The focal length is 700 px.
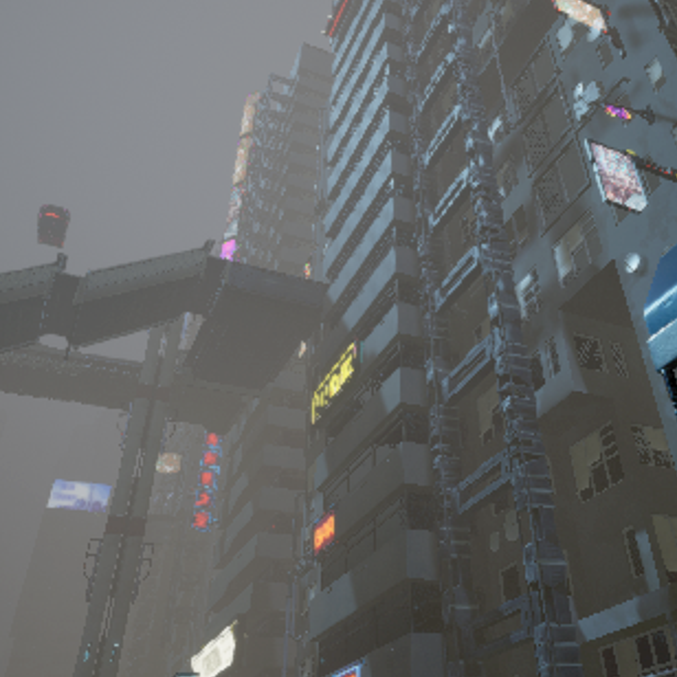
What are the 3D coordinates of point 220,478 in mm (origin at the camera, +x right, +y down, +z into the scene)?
(-11558, 13997, 79047)

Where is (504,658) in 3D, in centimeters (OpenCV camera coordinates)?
(524, 961, 2245)

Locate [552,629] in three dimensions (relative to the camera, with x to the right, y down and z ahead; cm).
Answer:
(532, 696, 1756)

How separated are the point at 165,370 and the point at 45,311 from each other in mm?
16608

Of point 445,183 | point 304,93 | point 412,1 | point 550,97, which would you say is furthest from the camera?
point 304,93

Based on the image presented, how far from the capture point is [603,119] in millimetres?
22078

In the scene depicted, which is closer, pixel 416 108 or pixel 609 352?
pixel 609 352

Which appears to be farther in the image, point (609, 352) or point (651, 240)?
point (609, 352)

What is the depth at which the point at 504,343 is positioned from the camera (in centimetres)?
2160

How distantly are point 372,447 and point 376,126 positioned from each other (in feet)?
58.8

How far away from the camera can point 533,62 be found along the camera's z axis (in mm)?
27618

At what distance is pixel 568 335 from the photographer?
22.4 m

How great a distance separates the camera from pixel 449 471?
24.2 meters

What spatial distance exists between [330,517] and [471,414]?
7.70 m

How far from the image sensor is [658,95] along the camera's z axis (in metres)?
19.6

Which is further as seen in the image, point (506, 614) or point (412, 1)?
point (412, 1)

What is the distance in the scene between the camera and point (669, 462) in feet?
70.1

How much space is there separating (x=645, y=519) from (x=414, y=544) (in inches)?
292

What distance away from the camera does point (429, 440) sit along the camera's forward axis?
82.8 ft

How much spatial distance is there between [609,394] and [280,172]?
5618 centimetres

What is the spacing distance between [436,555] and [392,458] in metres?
3.72

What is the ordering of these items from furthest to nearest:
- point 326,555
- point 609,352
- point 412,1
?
point 412,1
point 326,555
point 609,352

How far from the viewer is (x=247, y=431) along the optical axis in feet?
197
